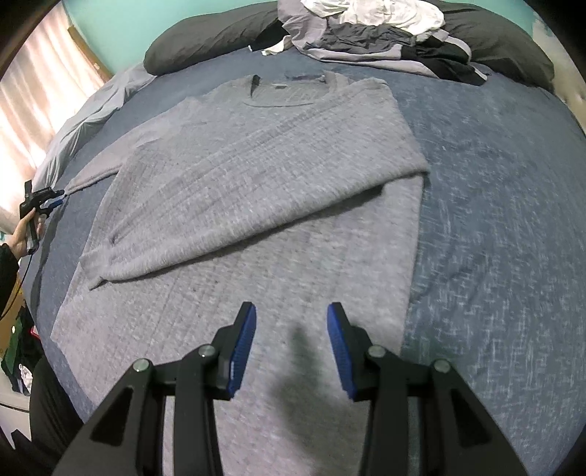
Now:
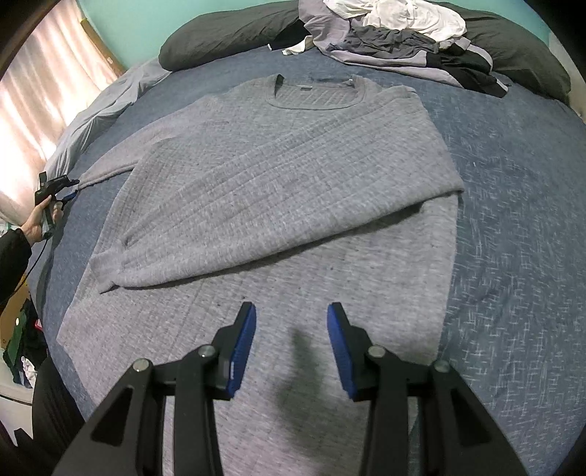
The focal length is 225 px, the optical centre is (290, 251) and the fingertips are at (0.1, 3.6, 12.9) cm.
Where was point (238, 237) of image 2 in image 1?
[211, 227]
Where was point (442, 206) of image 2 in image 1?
[403, 186]
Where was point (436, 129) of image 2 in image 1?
[401, 116]
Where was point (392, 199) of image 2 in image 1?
[351, 182]
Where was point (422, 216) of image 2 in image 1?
[384, 197]
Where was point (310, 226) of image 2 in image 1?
[273, 211]
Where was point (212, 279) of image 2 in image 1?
[188, 267]
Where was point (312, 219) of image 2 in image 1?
[276, 205]
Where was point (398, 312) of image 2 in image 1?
[361, 289]
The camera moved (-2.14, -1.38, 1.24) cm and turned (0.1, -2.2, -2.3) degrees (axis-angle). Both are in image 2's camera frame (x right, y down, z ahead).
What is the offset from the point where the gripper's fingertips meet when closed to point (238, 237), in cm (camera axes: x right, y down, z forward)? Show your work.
Same point in image 1: (211, 227)
Lens distortion: too large to triangulate
Depth by eye ≈ 20.4 cm
Right of the camera = (x − centre x) × depth ÷ focal length = (238 − 290) × 20.4 ÷ 225 = -4.7 cm
Down from the camera = (y − centre y) × depth ÷ focal length = (237 − 251) × 20.4 ÷ 225 = -1.3 cm
From the fingertips = (right, down, depth) − fingertips = (-4.7, -1.3, 20.4) − (0.1, 3.6, 12.9) = (-4.8, -4.9, 7.5) cm
Between the fingers? no
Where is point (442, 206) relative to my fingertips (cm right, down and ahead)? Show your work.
Same point in image 1: (403, 186)
Lens distortion: too large to triangulate
Depth by eye ≈ 15.8 cm
Right of the camera ≈ 13.1 cm
Down from the camera ≈ -3.9 cm
From the fingertips = (right, down, depth) − fingertips = (13.1, -3.9, 15.8) − (0.1, 3.6, 12.9) = (13.0, -7.5, 2.9) cm
Between the fingers? no
